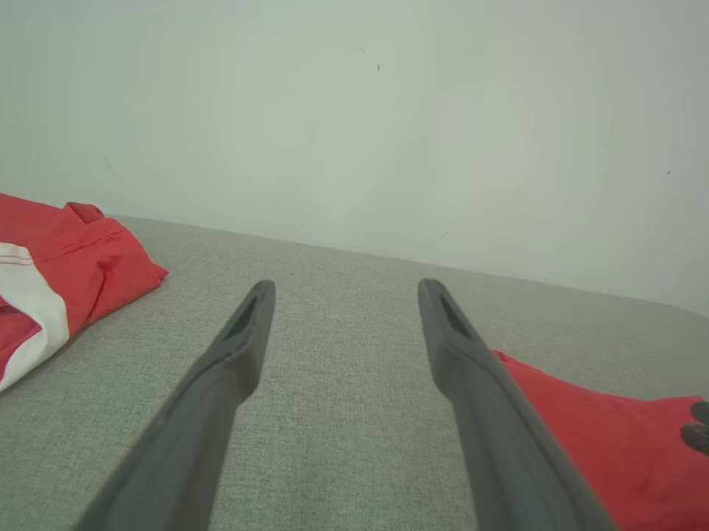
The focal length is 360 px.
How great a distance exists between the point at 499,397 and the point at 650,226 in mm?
856

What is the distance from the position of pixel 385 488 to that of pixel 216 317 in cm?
18.7

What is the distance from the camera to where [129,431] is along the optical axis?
195 millimetres

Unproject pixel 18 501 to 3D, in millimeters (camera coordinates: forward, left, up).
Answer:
(154, 164, -115)

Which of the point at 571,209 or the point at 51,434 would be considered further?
the point at 571,209

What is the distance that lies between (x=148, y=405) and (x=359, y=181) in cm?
50.1

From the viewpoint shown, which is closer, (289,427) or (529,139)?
(289,427)

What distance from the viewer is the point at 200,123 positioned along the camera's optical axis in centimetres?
57.6

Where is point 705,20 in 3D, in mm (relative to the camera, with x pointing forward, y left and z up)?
(574, -575, 404)

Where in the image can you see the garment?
(608, 443)

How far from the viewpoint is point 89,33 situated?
0.515 metres

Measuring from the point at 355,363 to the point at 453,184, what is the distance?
46.5cm

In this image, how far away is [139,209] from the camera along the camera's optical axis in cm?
61.7

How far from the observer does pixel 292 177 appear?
621 millimetres

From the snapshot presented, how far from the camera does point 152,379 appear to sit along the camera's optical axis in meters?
0.229

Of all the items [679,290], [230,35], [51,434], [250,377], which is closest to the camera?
[250,377]

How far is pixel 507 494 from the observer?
0.185 feet

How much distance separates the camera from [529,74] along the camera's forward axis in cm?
58.9
